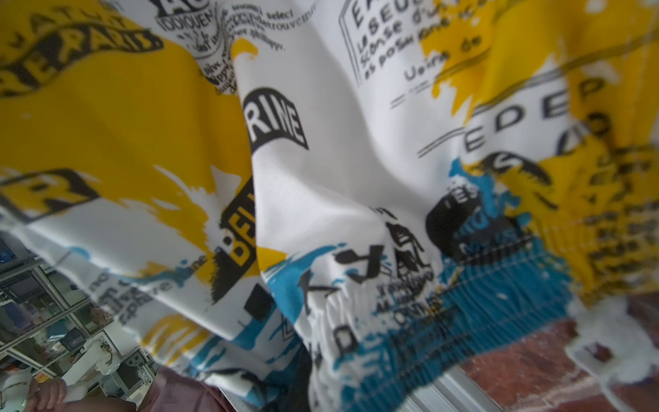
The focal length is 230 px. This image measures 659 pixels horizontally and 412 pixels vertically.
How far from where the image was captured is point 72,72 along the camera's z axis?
0.07 meters

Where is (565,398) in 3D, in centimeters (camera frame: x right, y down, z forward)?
(11.6, 8.5, 10.9)

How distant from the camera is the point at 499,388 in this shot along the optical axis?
0.13 metres

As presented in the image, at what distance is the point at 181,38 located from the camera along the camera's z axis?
98mm

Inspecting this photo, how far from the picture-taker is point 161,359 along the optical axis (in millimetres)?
70

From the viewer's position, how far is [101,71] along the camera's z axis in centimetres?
7.5

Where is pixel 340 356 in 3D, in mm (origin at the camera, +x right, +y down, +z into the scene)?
(5, 36, 59)

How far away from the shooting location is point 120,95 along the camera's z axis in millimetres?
76

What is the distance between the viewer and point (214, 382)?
0.07 m

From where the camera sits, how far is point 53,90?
0.216ft

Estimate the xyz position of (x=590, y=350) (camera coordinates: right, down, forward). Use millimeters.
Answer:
(112, 56, 96)

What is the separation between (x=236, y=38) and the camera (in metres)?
0.10
